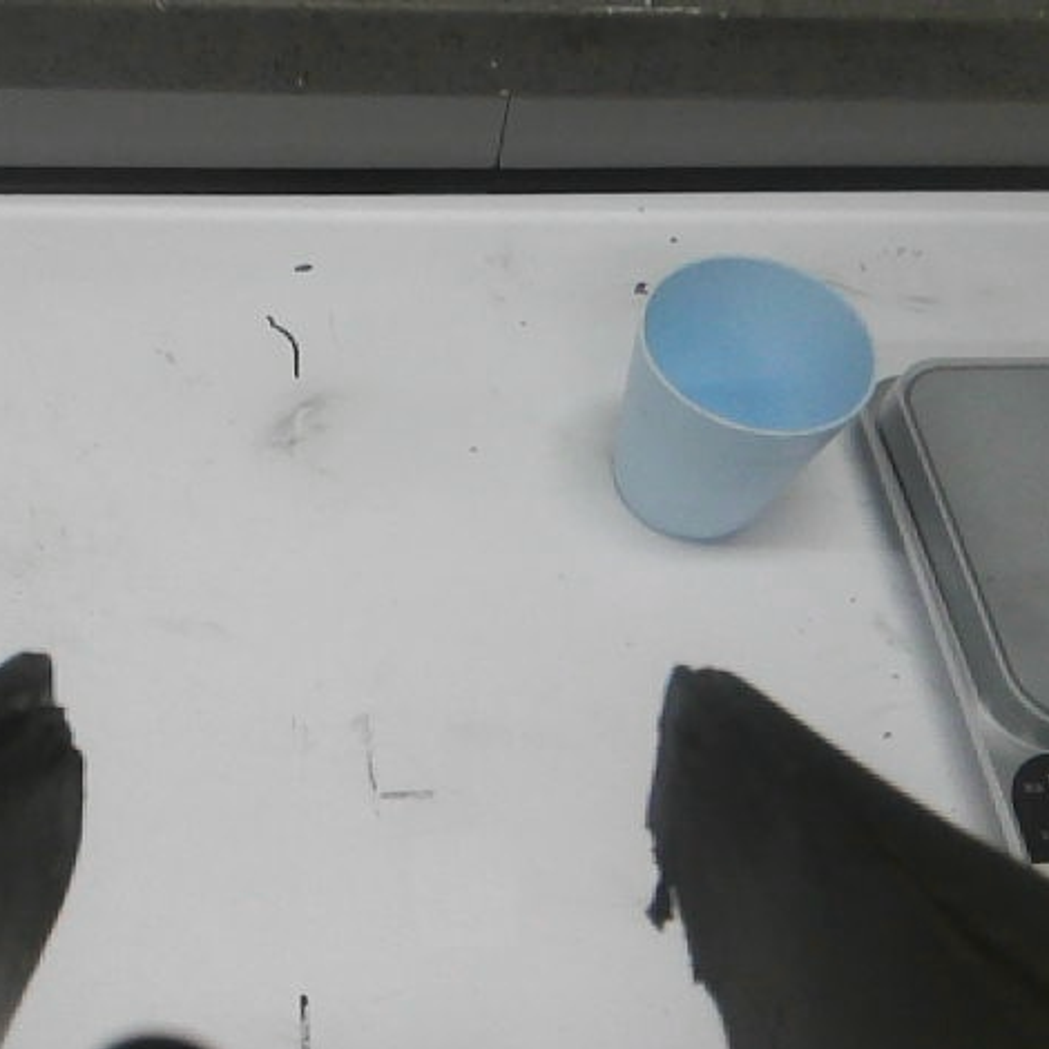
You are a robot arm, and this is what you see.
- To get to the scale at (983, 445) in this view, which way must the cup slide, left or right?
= right
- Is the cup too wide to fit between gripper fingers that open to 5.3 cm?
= Yes
